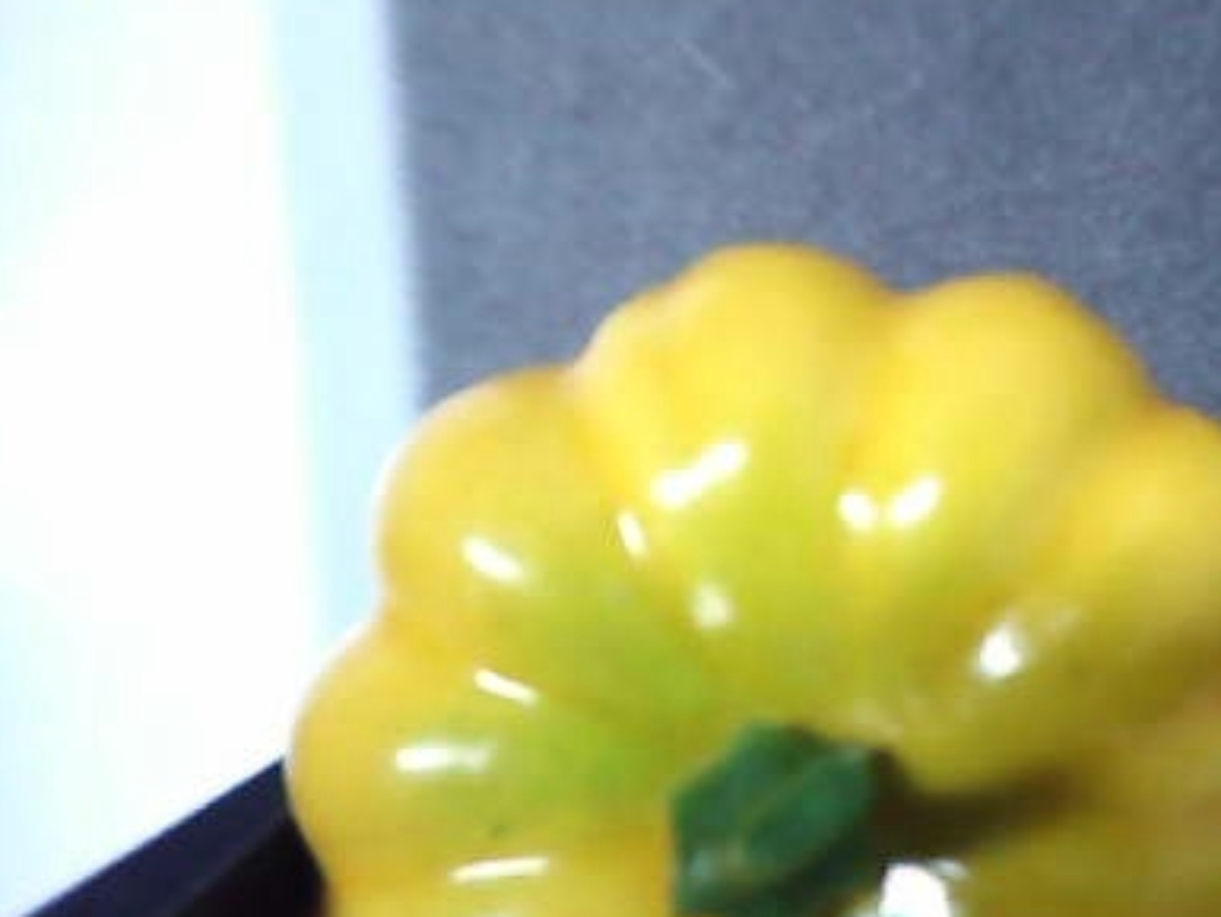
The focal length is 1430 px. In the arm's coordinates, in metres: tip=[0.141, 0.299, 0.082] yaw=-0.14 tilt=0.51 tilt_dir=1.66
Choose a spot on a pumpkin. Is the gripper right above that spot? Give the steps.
Pumpkin: at (835, 705)
Where the gripper would land: (838, 758)
Offset right in the picture ≈ 0.004 m
Offset up in the picture ≈ 0.007 m
Picture right, in the arm's axes = (cos(yaw), sin(yaw)) = (cos(-0.14), sin(-0.14)) = (0.990, -0.140)
Picture up, in the arm's axes = (-sin(yaw), cos(yaw)) = (0.140, 0.990)
Move = offset right * picture right + offset up * picture up = 0.004 * (0.990, -0.140) + 0.007 * (0.140, 0.990) = (0.005, 0.006) m
New position = tip + move = (0.141, 0.299) + (0.005, 0.006) = (0.146, 0.305) m
Distance to move = sqrt(0.005^2 + 0.006^2) = 0.008 m
Lined up (within 0.02 m)? 0.008 < 0.02, so yes
